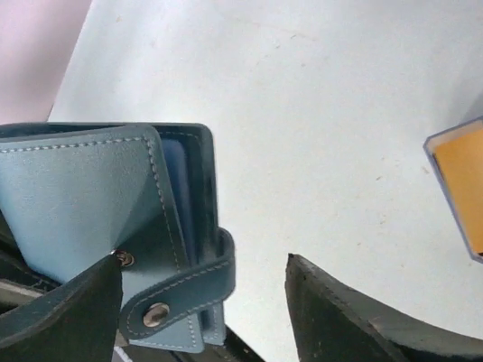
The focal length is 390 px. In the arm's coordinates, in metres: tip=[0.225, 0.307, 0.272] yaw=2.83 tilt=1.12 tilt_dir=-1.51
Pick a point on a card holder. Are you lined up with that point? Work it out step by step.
Card holder: at (102, 187)
Where the gripper would land if lowered vertically: (203, 263)
Error right in the image ≈ -0.010 m
Error up in the image ≈ 0.024 m
Image right, in the arm's axes = (cos(yaw), sin(yaw)) = (cos(2.83), sin(2.83)) = (-0.952, 0.307)
Image up, in the arm's axes = (-sin(yaw), cos(yaw)) = (-0.307, -0.952)
Move = error right * image right + error up * image up = -0.010 * (-0.952, 0.307) + 0.024 * (-0.307, -0.952) = (0.002, -0.026) m
Target = tip + move = (0.225, 0.307) + (0.002, -0.026) = (0.227, 0.281) m
Distance to move = sqrt(0.002^2 + (-0.026)^2) = 0.026 m
Lined up (within 0.02 m)? 0.026 >= 0.02, so no
